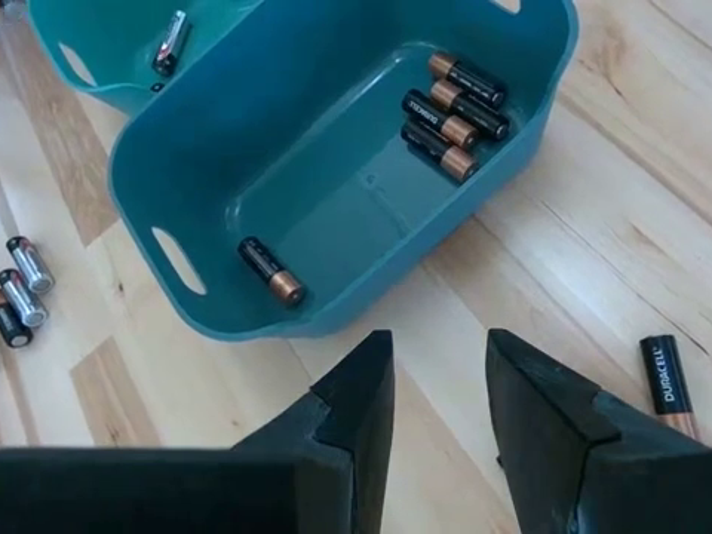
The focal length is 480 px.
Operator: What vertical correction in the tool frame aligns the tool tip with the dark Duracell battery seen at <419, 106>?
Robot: That's 1.9 inches up, gripper frame.
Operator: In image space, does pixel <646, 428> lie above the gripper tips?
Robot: Nope.
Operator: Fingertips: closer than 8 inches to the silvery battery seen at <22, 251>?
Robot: Nope
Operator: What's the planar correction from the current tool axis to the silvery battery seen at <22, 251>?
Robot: Move the gripper 10.6 inches left and 1.9 inches down.
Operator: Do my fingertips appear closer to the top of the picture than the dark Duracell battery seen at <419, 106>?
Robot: Nope.
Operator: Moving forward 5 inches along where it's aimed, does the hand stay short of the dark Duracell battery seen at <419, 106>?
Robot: Yep
